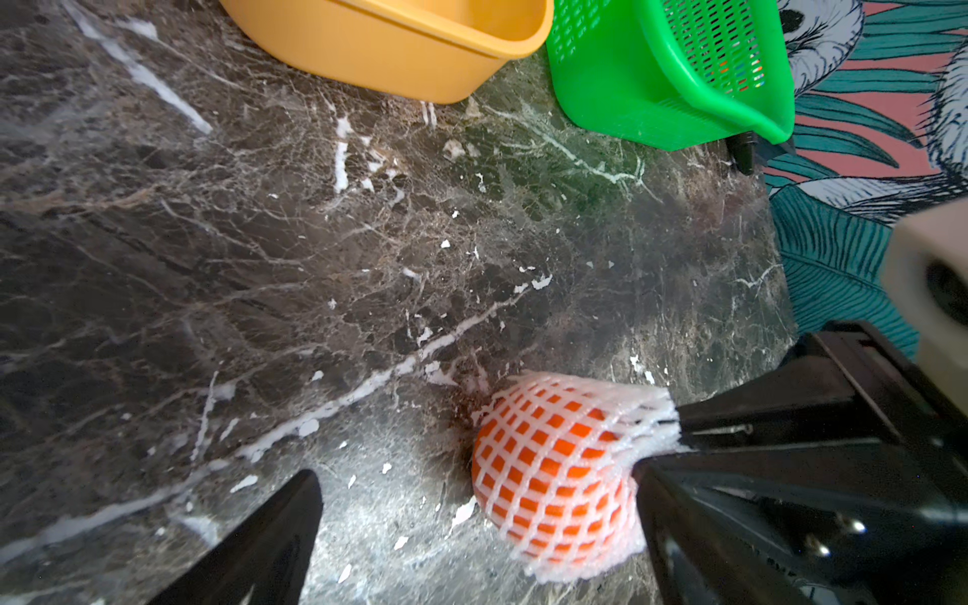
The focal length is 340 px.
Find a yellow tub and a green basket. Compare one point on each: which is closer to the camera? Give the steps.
Yellow tub: at (418, 49), depth ~ 15.0 cm
Green basket: at (670, 74), depth ~ 19.0 cm
Comparison: 15.0 < 19.0
Closer: yellow tub
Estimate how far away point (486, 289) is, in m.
0.213
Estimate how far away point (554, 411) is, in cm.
15.1
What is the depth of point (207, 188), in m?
0.141
